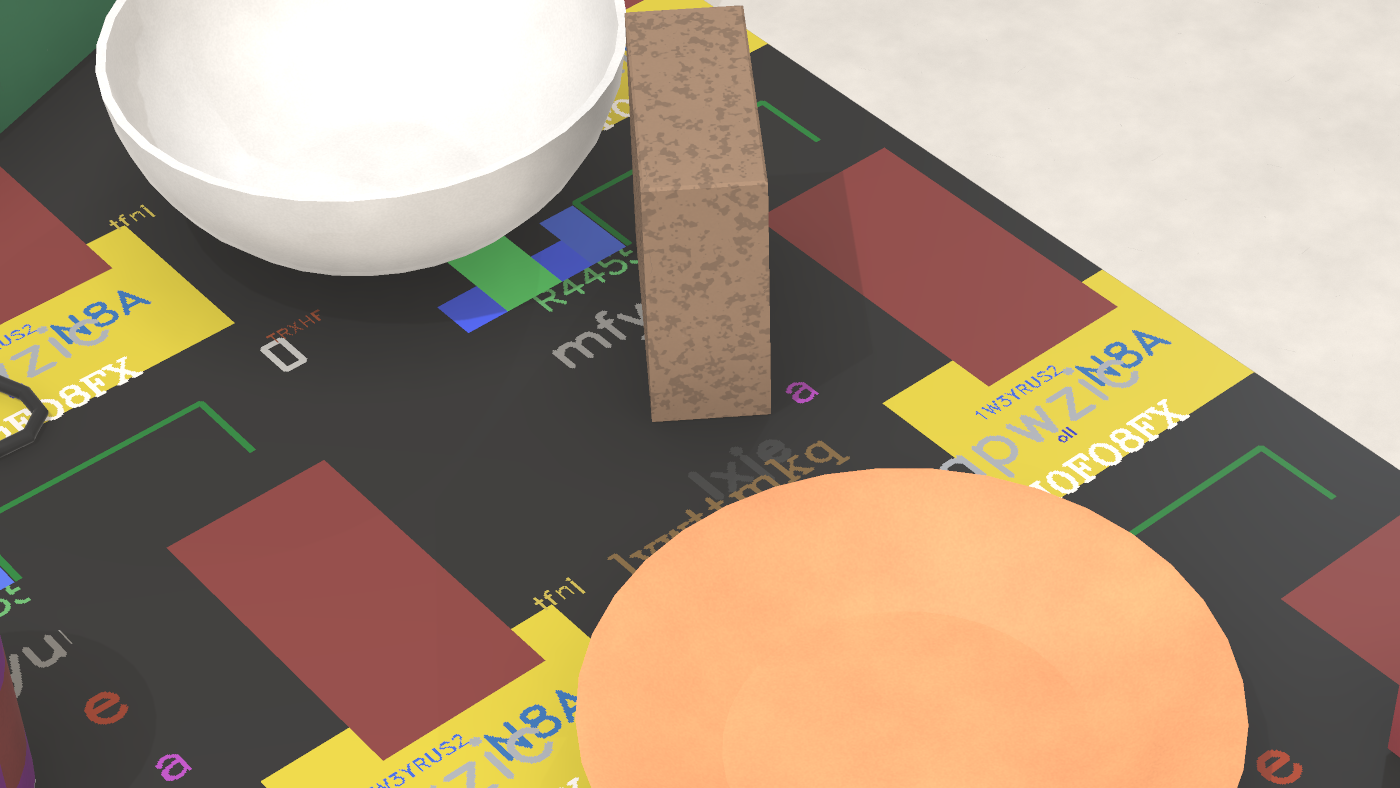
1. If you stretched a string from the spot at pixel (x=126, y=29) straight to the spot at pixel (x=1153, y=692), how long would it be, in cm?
38.7
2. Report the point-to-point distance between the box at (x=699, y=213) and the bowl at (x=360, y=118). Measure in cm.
19.6
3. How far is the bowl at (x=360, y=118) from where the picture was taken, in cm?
102.1
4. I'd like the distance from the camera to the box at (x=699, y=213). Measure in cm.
86.4
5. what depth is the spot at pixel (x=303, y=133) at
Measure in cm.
101.5
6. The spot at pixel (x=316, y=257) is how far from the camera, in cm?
92.3
